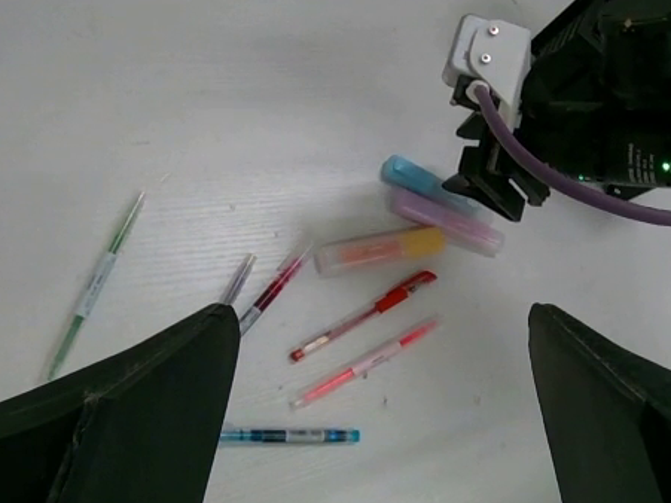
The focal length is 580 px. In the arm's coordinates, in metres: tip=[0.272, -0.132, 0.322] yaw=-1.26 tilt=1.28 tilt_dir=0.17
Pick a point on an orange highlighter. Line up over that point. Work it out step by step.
Orange highlighter: pixel (356, 253)
Going straight down, the gripper lands at: (206, 411)
Offset right in the image ≈ 0.105 m
Offset up in the image ≈ 0.131 m
Image right, in the arm's axes = (cos(yaw), sin(yaw)) = (cos(-1.26), sin(-1.26)) = (0.306, -0.952)
Image up, in the arm's axes = (-sin(yaw), cos(yaw)) = (0.952, 0.306)
Move = offset right × image right + offset up × image up = 0.105 × (0.306, -0.952) + 0.131 × (0.952, 0.306) = (0.157, -0.060) m
Target = tip + move = (0.272, -0.132) + (0.157, -0.060) = (0.429, -0.192) m
Length of the move = √(0.157² + (-0.060)²) = 0.168 m
Lined up already (within 0.02 m)? 0.168 ≥ 0.02, so no
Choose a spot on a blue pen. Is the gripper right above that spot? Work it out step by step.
Blue pen: pixel (329, 439)
Going straight down, the gripper lands at: (206, 411)
Offset right in the image ≈ 0.092 m
Offset up in the image ≈ -0.018 m
Image right, in the arm's axes = (cos(yaw), sin(yaw)) = (cos(-1.26), sin(-1.26)) = (0.306, -0.952)
Image up, in the arm's axes = (-sin(yaw), cos(yaw)) = (0.952, 0.306)
Move = offset right × image right + offset up × image up = 0.092 × (0.306, -0.952) + (-0.018) × (0.952, 0.306) = (0.011, -0.093) m
Target = tip + move = (0.272, -0.132) + (0.011, -0.093) = (0.283, -0.225) m
Length of the move = √(0.011² + (-0.093)²) = 0.094 m
Lined up (within 0.02 m)? 0.094 ≥ 0.02, so no
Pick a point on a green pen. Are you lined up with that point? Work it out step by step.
Green pen: pixel (107, 261)
Going straight down, the gripper lands at: (206, 411)
Offset right in the image ≈ -0.080 m
Offset up in the image ≈ 0.099 m
Image right, in the arm's axes = (cos(yaw), sin(yaw)) = (cos(-1.26), sin(-1.26)) = (0.306, -0.952)
Image up, in the arm's axes = (-sin(yaw), cos(yaw)) = (0.952, 0.306)
Move = offset right × image right + offset up × image up = -0.080 × (0.306, -0.952) + 0.099 × (0.952, 0.306) = (0.070, 0.106) m
Target = tip + move = (0.272, -0.132) + (0.070, 0.106) = (0.342, -0.026) m
Length of the move = √(0.070² + 0.106²) = 0.127 m
Lined up (within 0.02 m)? 0.127 ≥ 0.02, so no
